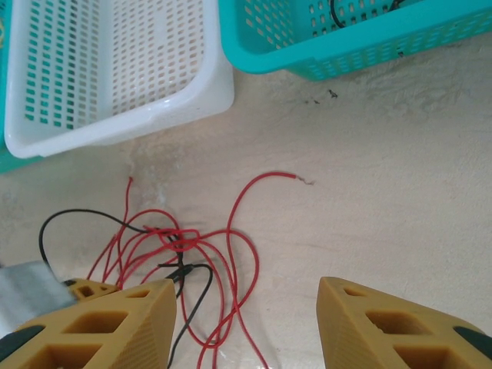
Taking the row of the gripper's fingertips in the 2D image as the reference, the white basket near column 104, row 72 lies above it.
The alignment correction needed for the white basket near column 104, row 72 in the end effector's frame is 0.195 m left and 0.022 m up.
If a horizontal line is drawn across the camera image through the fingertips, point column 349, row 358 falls below it.
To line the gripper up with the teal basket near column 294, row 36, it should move 0.045 m right and 0.068 m up.
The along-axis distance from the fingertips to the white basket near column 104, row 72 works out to 0.363 m.
